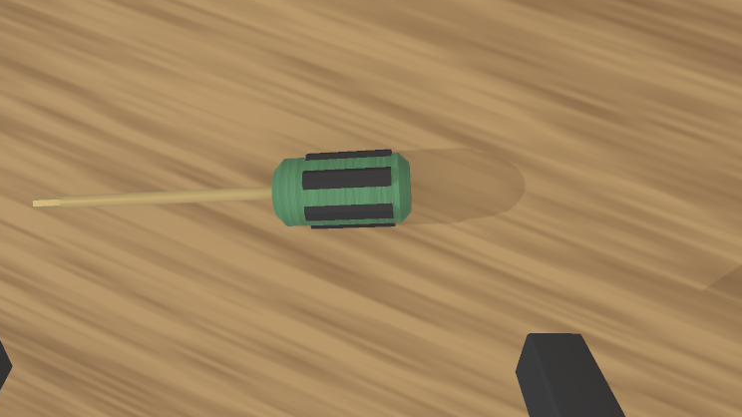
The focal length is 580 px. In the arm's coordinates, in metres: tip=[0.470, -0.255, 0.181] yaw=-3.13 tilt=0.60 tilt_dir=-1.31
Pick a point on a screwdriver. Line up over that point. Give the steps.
Screwdriver: at (299, 192)
Going straight down, the gripper lands at: (332, 262)
Offset right in the picture ≈ -0.007 m
Offset up in the picture ≈ 0.024 m
Picture right, in the arm's axes = (cos(yaw), sin(yaw)) = (cos(-3.13), sin(-3.13)) = (-1.000, -0.012)
Picture up, in the arm's axes = (-sin(yaw), cos(yaw)) = (0.012, -1.000)
Move = offset right × picture right + offset up × picture up = -0.007 × (-1.000, -0.012) + 0.024 × (0.012, -1.000) = (0.007, -0.024) m
Goal = tip + move = (0.470, -0.255) + (0.007, -0.024) = (0.477, -0.279) m
Distance to move = √(0.007² + (-0.024)²) = 0.025 m
Lined up already (within 0.02 m)? 0.025 ≥ 0.02, so no
